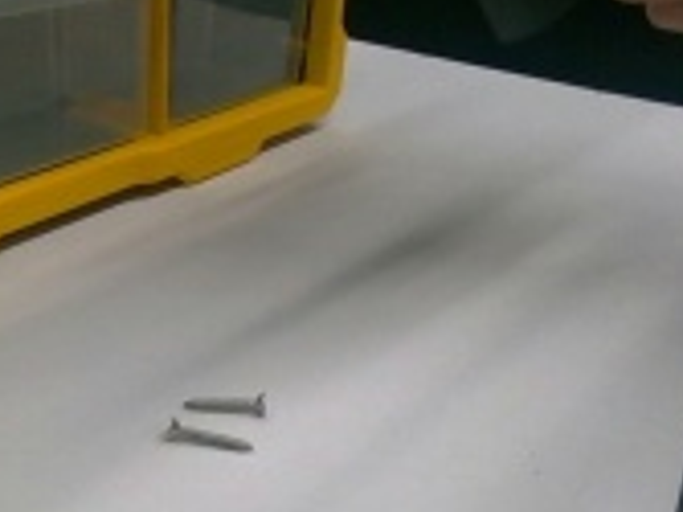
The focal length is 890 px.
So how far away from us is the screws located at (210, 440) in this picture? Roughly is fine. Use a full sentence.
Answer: The distance from the camera to the screws located at (210, 440) is 250 mm.
